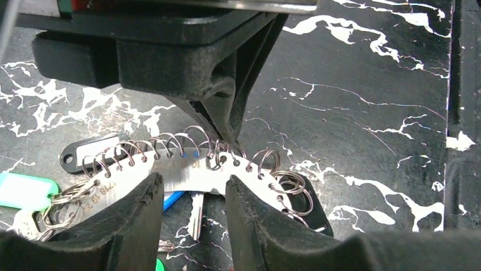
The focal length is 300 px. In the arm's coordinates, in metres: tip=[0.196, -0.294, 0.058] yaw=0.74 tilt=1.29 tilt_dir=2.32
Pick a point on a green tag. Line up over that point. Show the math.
Green tag: at (16, 191)
Spot straight below the gripper: (193, 177)
Offset right in the image ≈ -0.114 m
Offset up in the image ≈ 0.004 m
Image right, in the arm's axes = (cos(yaw), sin(yaw)) = (cos(0.74), sin(0.74)) = (0.738, 0.674)
Image up, in the arm's axes = (-sin(yaw), cos(yaw)) = (-0.674, 0.738)
Move = offset right * image right + offset up * image up = -0.114 * (0.738, 0.674) + 0.004 * (-0.674, 0.738) = (-0.087, -0.074) m
New position = tip + move = (0.196, -0.294) + (-0.087, -0.074) = (0.109, -0.368) m
Distance to move = sqrt((-0.087)^2 + (-0.074)^2) = 0.114 m
Already lined up (within 0.02 m)? 0.114 >= 0.02, so no
